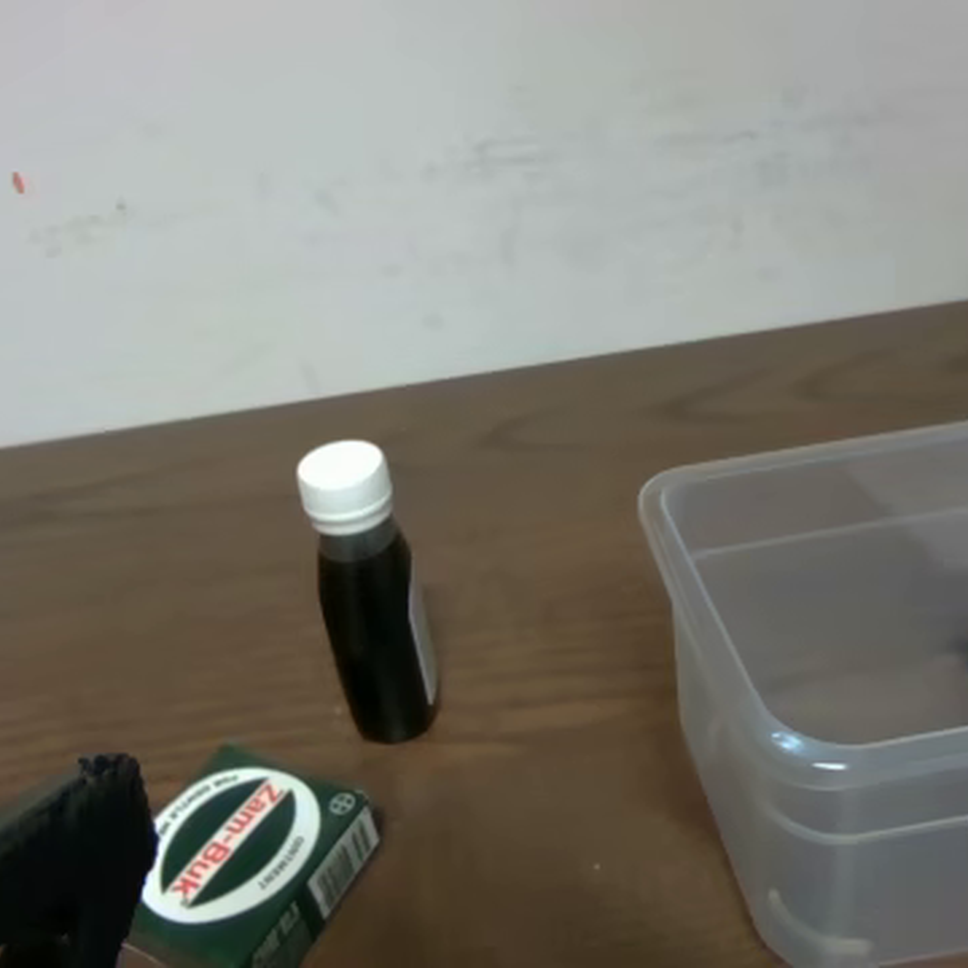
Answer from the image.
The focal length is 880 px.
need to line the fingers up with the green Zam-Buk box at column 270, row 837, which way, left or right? left
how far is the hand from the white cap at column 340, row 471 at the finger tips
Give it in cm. 21.7
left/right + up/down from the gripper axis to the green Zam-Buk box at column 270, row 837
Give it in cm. left: 8.6 / down: 15.2
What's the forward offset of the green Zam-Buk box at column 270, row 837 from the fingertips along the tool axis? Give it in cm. 13.0
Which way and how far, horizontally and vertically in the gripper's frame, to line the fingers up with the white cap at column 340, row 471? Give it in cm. left: 6.8 / down: 5.4
